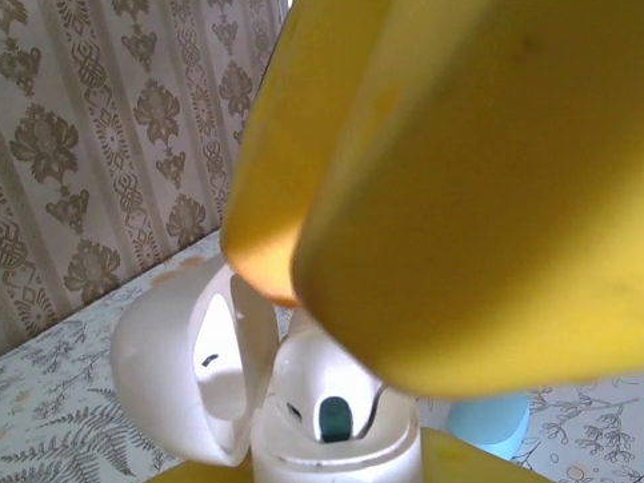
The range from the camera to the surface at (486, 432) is 0.279 meters.
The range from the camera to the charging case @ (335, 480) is 0.051 meters.
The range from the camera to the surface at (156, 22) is 0.597 meters.
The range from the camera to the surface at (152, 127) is 0.606 meters.
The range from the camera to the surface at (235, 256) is 0.072 meters.
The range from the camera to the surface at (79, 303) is 0.544 meters.
